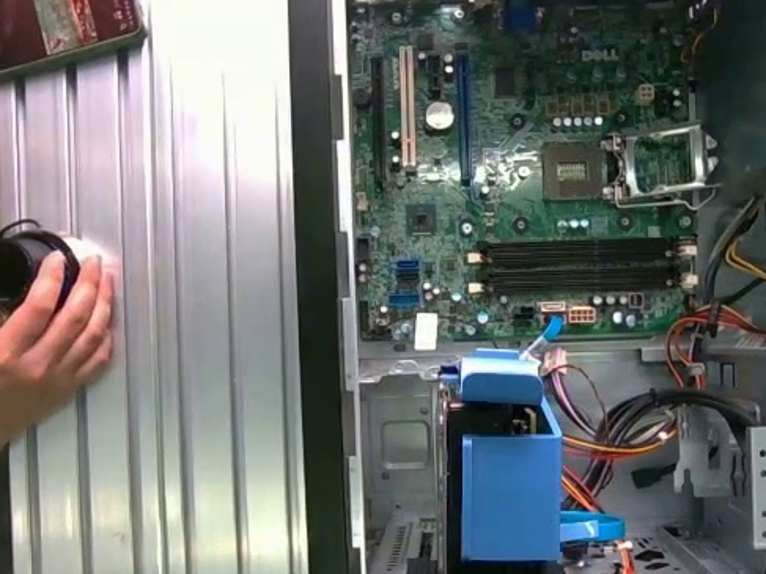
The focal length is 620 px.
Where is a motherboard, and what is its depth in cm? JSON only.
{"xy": [507, 213], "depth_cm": 44.9}
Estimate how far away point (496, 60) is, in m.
0.449
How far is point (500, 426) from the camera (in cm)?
13.0
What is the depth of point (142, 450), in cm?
47.0
